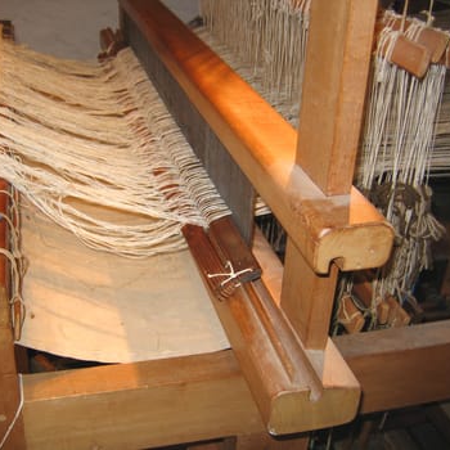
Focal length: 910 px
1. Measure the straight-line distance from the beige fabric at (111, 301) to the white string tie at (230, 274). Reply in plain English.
From the beige fabric at (111, 301) to the white string tie at (230, 274) it is 24 cm.
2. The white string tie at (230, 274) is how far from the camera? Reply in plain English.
From the lens, the white string tie at (230, 274) is about 127 cm away.
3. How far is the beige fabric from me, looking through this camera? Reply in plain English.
From the lens, the beige fabric is about 143 cm away.
